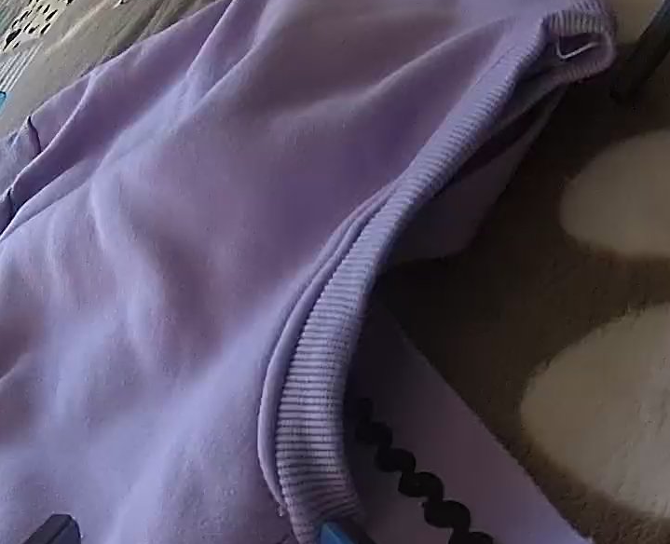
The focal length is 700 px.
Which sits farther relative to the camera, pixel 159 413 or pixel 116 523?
pixel 159 413

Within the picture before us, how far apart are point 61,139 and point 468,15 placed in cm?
27.8

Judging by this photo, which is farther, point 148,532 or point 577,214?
point 577,214

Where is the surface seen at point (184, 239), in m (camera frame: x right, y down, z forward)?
(-0.050, -0.011, 0.230)

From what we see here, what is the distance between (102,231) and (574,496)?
0.191m

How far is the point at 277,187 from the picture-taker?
0.709ft

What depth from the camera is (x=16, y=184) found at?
420mm

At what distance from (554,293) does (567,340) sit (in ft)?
0.050

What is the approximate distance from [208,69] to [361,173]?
0.489 ft

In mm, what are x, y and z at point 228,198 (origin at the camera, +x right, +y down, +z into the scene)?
(-34, -24, 222)

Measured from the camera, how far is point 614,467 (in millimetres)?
149

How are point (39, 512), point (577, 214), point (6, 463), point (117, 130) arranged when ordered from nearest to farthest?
point (577, 214) < point (39, 512) < point (6, 463) < point (117, 130)

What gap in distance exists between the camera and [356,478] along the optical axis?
0.177 m

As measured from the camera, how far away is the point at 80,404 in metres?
0.250

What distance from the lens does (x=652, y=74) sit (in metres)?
0.204

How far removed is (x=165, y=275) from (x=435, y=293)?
9.1 cm

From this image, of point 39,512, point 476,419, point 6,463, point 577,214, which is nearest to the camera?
point 476,419

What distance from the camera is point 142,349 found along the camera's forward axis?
0.786 ft

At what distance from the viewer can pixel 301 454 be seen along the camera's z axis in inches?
6.00

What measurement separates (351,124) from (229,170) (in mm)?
43

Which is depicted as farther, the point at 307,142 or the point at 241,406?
the point at 307,142

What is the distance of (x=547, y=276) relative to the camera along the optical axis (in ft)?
0.615

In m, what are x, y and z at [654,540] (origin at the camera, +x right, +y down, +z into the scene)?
(0.073, 0.055, 0.134)
